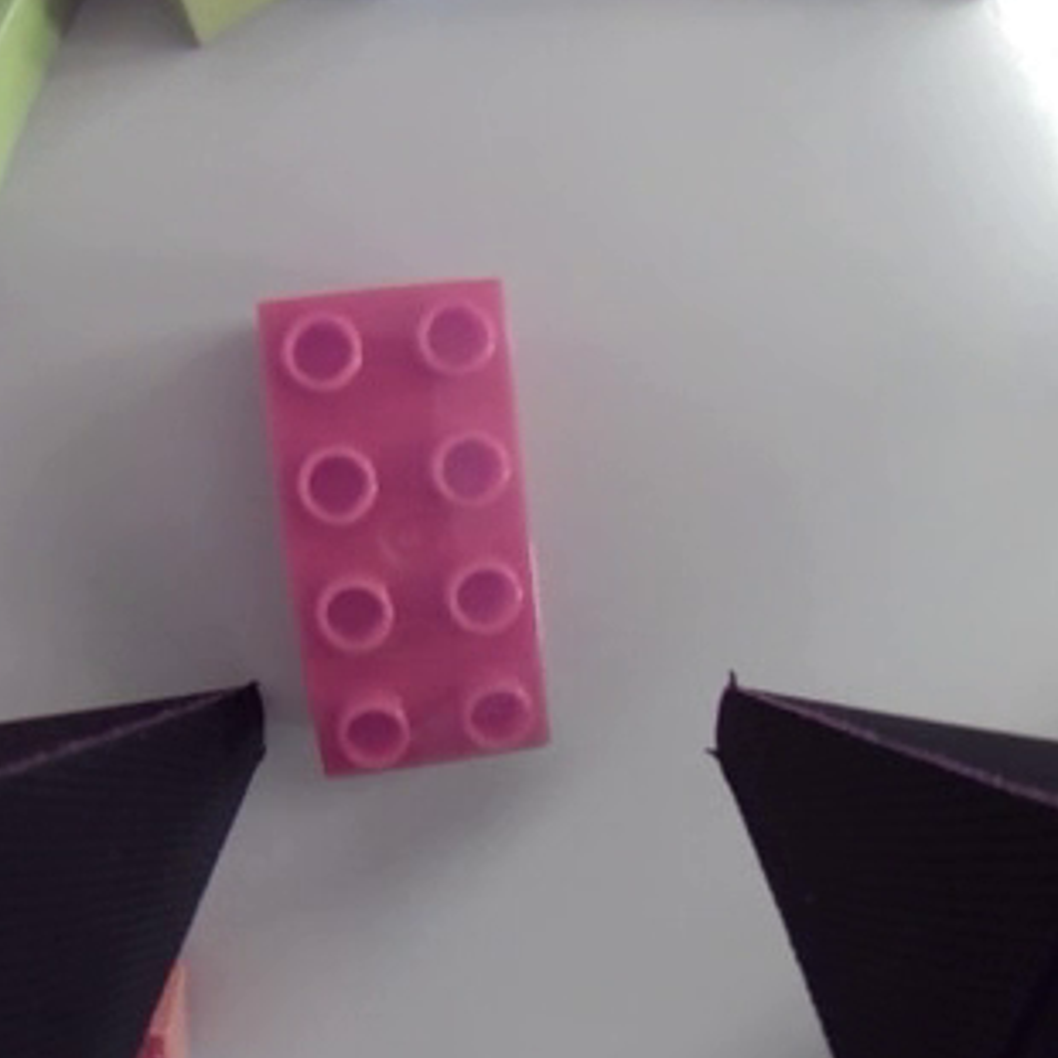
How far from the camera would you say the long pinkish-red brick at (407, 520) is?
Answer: 9.4 cm.
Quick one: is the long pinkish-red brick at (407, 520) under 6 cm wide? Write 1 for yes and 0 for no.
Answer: 1
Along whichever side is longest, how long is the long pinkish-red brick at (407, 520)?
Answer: 6.0 cm.
